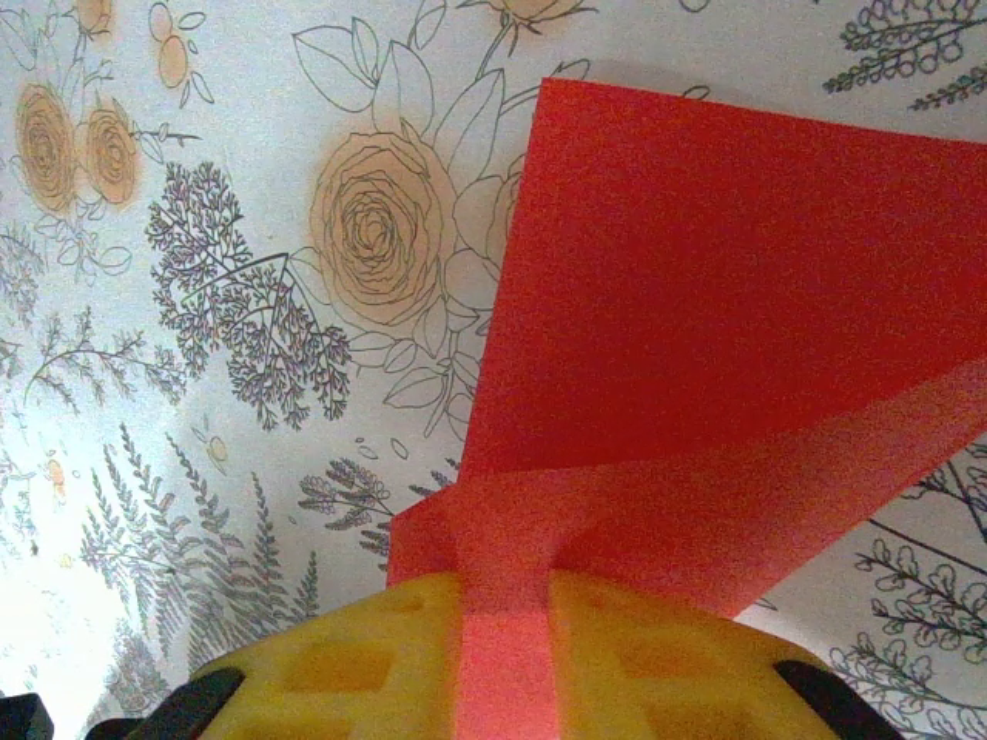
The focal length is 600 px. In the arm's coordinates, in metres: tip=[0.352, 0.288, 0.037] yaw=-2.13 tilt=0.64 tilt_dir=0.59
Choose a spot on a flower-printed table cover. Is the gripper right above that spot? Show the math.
Flower-printed table cover: pixel (258, 199)
Spot straight below the gripper: (505, 598)
Gap right in the image: about -0.081 m
Gap up in the image: about 0.066 m
Image right, in the arm's axes = (cos(yaw), sin(yaw)) = (cos(-2.13), sin(-2.13)) = (-0.531, -0.848)
Image up, in the arm's axes = (-sin(yaw), cos(yaw)) = (0.848, -0.531)
Move = gap right * image right + gap up * image up = -0.081 * (-0.531, -0.848) + 0.066 * (0.848, -0.531) = (0.099, 0.034) m
New position = tip + move = (0.352, 0.288) + (0.099, 0.034) = (0.451, 0.322) m
Distance to move = sqrt(0.099^2 + 0.034^2) = 0.105 m
Lined up (within 0.02 m)? 0.105 >= 0.02, so no
